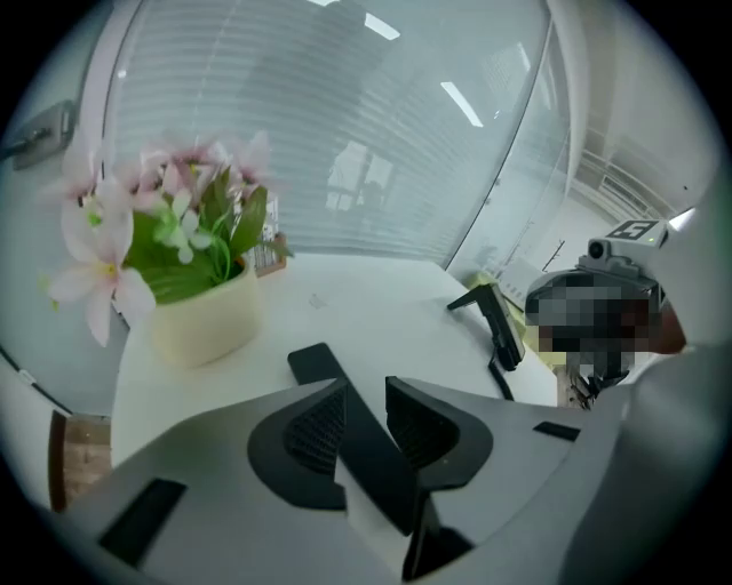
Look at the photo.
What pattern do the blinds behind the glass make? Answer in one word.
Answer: Stripes
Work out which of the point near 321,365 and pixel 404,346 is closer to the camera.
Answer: the point near 321,365
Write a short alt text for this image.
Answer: Fisheye view of a gripper above a white table with potted flowers and black objects.
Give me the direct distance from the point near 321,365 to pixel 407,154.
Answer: 45.2 cm
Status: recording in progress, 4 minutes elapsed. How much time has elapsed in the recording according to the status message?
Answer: 4 minutes
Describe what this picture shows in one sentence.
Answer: A gripper with black-padded jaws reaches over a white table that holds a pot of pink and white flowers, a long black bar-shaped object and another black object, with a glass partition behind.
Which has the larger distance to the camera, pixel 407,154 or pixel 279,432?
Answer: pixel 407,154
